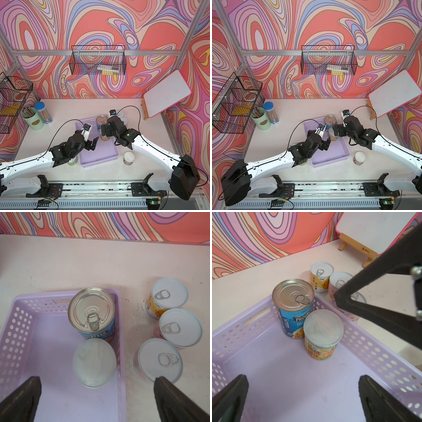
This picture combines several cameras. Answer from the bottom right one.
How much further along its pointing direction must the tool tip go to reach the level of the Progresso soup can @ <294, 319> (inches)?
Still 5.5 inches.

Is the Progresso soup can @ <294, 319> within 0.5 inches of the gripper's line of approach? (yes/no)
no

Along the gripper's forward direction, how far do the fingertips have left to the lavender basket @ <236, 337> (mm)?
141 millimeters more.

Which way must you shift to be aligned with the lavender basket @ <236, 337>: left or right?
It's left for the lavender basket @ <236, 337>.

